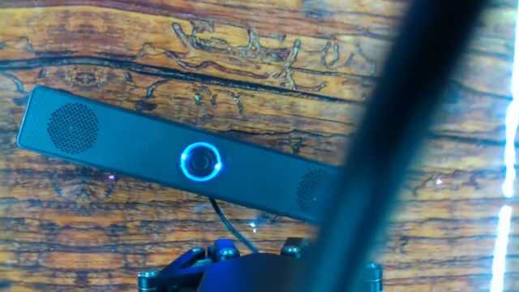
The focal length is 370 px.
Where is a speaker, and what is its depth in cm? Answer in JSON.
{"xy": [112, 139], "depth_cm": 32.7}
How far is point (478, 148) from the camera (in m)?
0.412
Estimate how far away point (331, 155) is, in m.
0.402
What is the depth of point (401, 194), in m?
0.410
